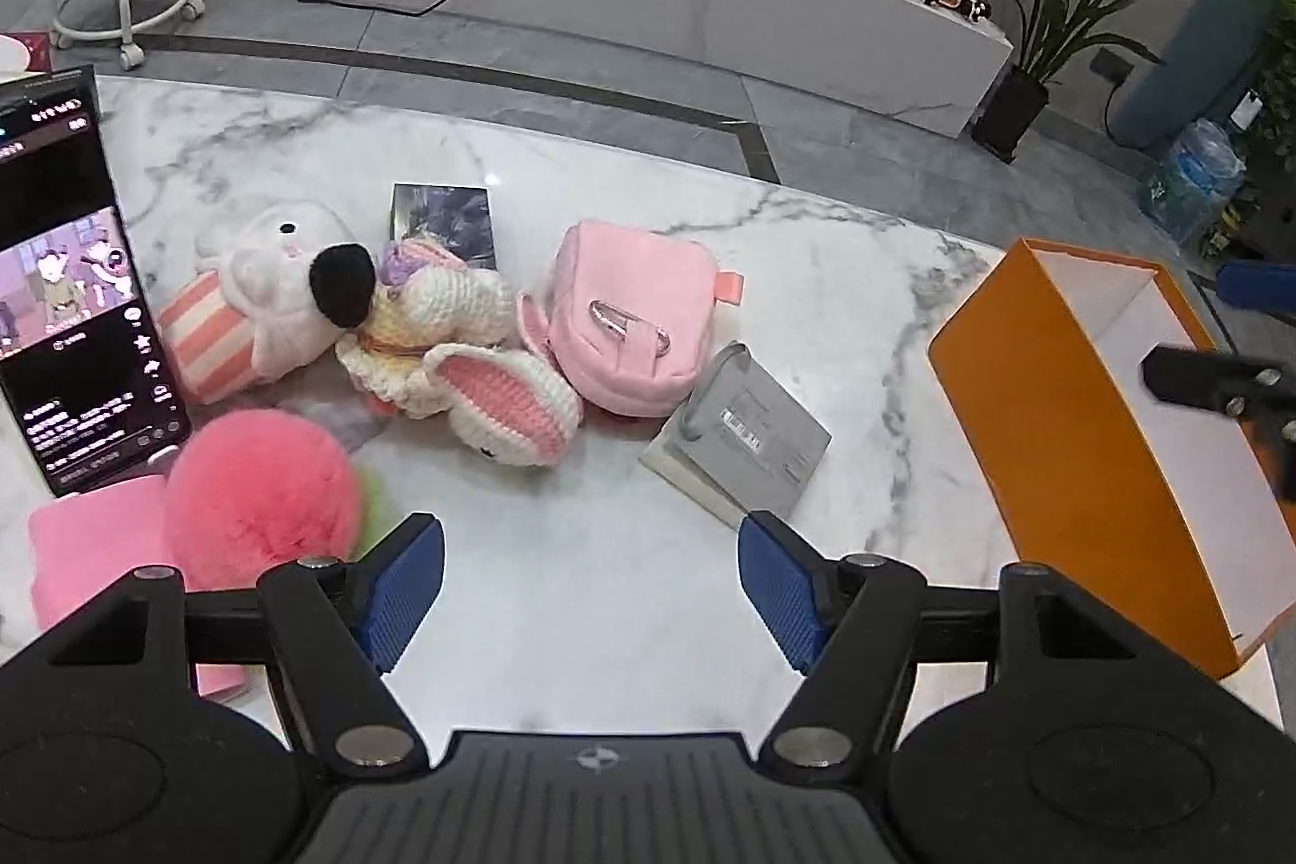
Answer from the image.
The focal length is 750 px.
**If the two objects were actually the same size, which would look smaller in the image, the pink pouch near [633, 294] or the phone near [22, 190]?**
The pink pouch.

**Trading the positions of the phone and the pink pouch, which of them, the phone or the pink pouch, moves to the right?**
The phone.

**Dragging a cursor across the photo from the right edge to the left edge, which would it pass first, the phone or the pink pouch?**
The pink pouch.

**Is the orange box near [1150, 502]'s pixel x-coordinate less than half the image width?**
No.

